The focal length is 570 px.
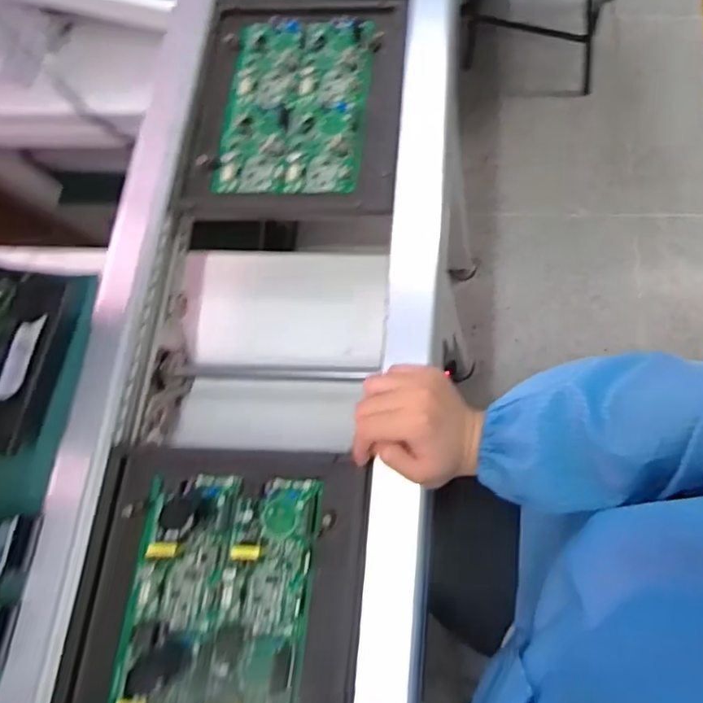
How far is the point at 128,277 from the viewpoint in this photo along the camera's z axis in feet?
1.986

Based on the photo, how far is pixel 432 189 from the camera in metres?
0.552

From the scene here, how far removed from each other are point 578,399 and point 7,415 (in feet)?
1.549

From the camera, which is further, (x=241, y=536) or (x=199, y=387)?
(x=199, y=387)

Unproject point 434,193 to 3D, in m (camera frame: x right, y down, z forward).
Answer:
(0.087, -0.162, 0.551)

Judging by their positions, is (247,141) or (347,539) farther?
(247,141)

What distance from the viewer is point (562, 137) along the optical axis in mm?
1294

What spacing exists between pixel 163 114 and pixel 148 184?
8.4 cm

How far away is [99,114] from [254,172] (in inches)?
13.51

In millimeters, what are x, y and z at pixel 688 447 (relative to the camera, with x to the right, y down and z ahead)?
(248, 69, 384)

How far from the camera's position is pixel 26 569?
56.2cm

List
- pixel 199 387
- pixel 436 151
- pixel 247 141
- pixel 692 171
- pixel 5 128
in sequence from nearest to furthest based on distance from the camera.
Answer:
1. pixel 436 151
2. pixel 247 141
3. pixel 199 387
4. pixel 5 128
5. pixel 692 171

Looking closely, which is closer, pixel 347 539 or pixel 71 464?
pixel 347 539

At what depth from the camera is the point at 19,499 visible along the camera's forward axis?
568 mm

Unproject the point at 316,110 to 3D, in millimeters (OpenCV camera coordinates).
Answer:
(-32, -264, 603)

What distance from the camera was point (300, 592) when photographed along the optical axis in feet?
1.680

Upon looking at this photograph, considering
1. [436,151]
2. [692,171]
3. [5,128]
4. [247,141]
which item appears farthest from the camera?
[692,171]

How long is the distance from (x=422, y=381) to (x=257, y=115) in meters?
0.358

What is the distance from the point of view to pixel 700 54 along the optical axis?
121.3cm

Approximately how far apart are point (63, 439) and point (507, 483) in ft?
1.291

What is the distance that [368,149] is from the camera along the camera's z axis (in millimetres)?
577

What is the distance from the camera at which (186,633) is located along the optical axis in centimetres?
52.8

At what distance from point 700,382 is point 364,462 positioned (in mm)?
273
